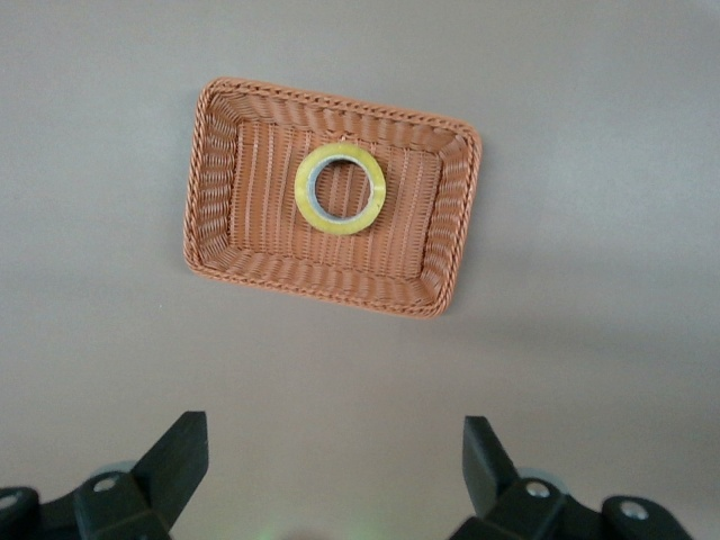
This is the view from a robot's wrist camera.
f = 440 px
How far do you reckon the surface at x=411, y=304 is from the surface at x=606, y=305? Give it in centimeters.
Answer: 28.4
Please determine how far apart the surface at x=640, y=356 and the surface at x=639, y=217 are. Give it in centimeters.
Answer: 19.8
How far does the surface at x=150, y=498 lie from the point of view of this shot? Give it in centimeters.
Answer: 11.5
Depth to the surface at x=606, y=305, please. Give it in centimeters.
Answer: 60.7
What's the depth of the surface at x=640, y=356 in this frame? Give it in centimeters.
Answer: 61.9
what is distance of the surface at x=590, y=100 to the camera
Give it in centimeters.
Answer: 56.0
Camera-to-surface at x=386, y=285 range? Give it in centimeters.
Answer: 59.5
